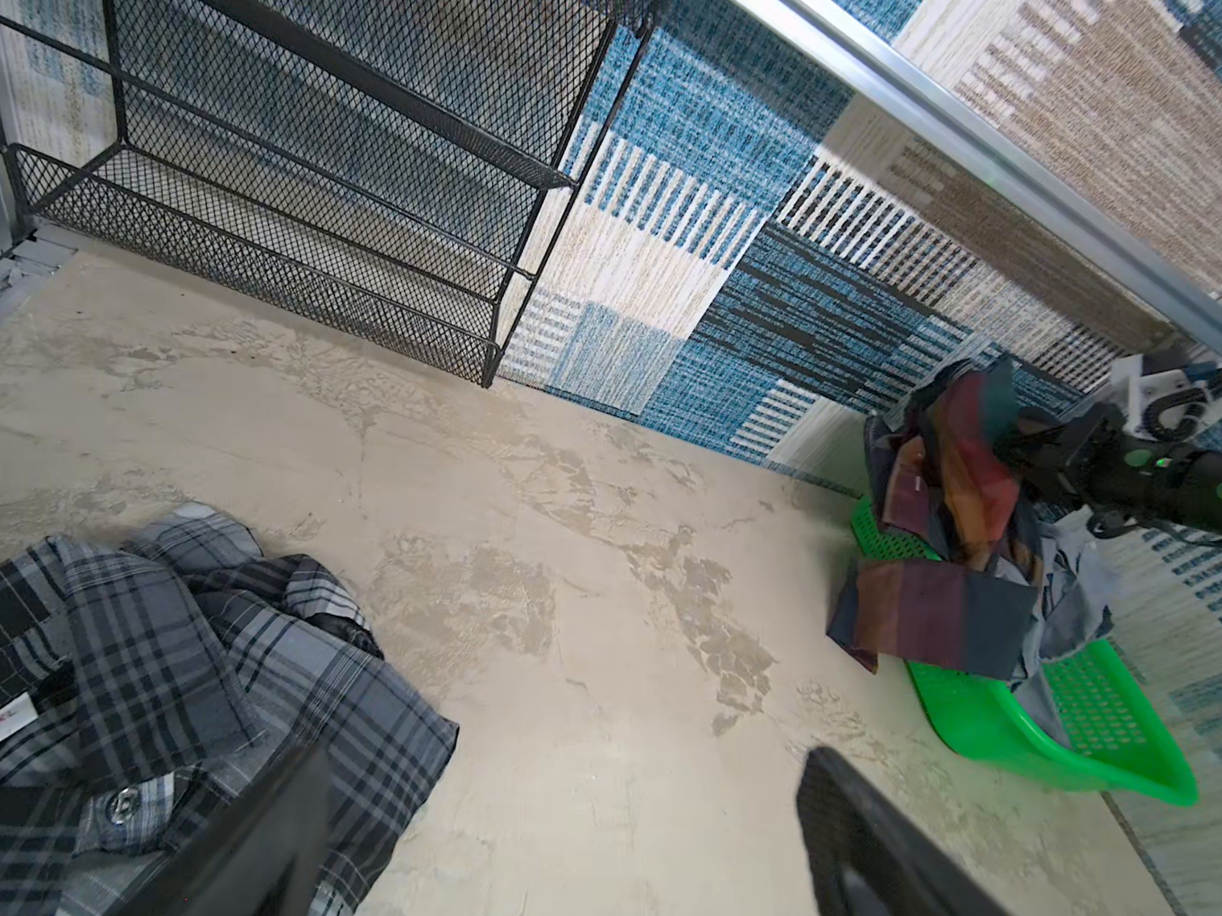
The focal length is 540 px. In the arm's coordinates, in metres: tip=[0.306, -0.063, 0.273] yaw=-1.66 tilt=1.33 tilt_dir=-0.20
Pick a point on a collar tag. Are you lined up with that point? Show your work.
Collar tag: pixel (6, 722)
Where the gripper would land if it went straight down: below the picture
Offset right in the picture ~ -0.162 m
Offset up in the picture ~ 0.072 m
Picture right, in the arm's axes = (cos(yaw), sin(yaw)) = (cos(-1.66), sin(-1.66)) = (-0.089, -0.996)
Picture up, in the arm's axes = (-sin(yaw), cos(yaw)) = (0.996, -0.089)
Move = offset right * picture right + offset up * picture up = -0.162 * (-0.089, -0.996) + 0.072 * (0.996, -0.089) = (0.086, 0.155) m
New position = tip + move = (0.306, -0.063) + (0.086, 0.155) = (0.392, 0.092) m
Length of the move = sqrt(0.086**2 + 0.155**2) = 0.177 m
Lined up (within 0.02 m)? 0.177 >= 0.02, so no
